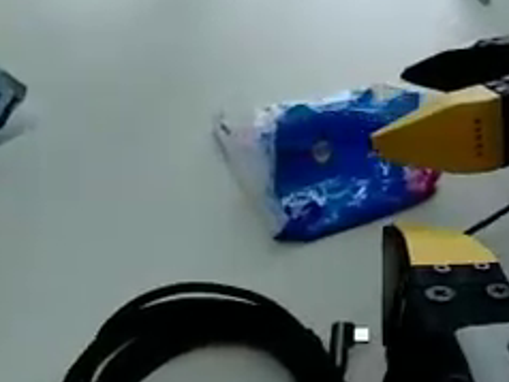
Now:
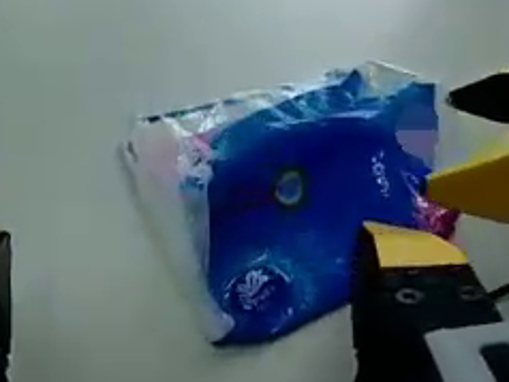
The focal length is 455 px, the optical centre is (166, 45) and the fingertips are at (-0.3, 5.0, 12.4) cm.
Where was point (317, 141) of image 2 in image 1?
[340, 125]
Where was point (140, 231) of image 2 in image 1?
[227, 177]
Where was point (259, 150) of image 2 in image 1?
[301, 127]
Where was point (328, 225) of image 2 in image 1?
[347, 175]
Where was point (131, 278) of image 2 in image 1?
[224, 203]
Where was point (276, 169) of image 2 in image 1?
[313, 139]
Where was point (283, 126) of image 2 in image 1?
[316, 113]
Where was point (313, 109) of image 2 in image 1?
[338, 106]
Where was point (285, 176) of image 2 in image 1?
[319, 143]
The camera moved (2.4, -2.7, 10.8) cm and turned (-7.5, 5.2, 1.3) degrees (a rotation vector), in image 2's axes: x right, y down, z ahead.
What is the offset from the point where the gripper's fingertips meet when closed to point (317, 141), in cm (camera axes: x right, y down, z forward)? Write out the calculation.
Same point in image 1: (340, 125)
Lens distortion: large, but it has little effect on this depth
Without the rotation = (340, 125) rotated by (7.5, -5.2, -1.3) degrees = (293, 60)
Parallax in y = 60 − 141 = -81 px
Pixels from centre = 60 − 45 = 15 px
Depth = (focal length × move down − pixels from centre × move ahead) ÷ parallax = (455 × (-2.7) − 15 × 10.8) ÷ (-81) = (-1228.5 − 162) ÷ (-81) = -1390.5 ÷ (-81) = 17.2 cm
Right of the camera ≈ 6.0 cm
Down from the camera ≈ 3.9 cm
Offset = (right, down, depth) − fingertips = (6.0, 3.9, 17.2) − (-0.3, 5.0, 12.4) = (6.3, -1.1, 4.8) cm
Between the fingers? no
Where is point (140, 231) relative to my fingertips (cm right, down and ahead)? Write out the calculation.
Same point in image 1: (227, 177)
Lens distortion: large, but it has little effect on this depth
Without the rotation = (227, 177) rotated by (7.5, -5.2, -1.3) degrees = (186, 113)
Parallax in y = 113 − 231 = -118 px
Pixels from centre = 113 − 45 = 68 px
Depth = (focal length × move down − pixels from centre × move ahead) ÷ parallax = (455 × (-2.7) − 68 × 10.8) ÷ (-118) = (-1228.5 − 734.4) ÷ (-118) = -1962.9 ÷ (-118) = 16.6 cm
Right of the camera ≈ -1.0 cm
Down from the camera ≈ 7.3 cm
Offset = (right, down, depth) − fingertips = (-1.0, 7.3, 16.6) − (-0.3, 5.0, 12.4) = (-0.7, 2.3, 4.2) cm
Between the fingers? no
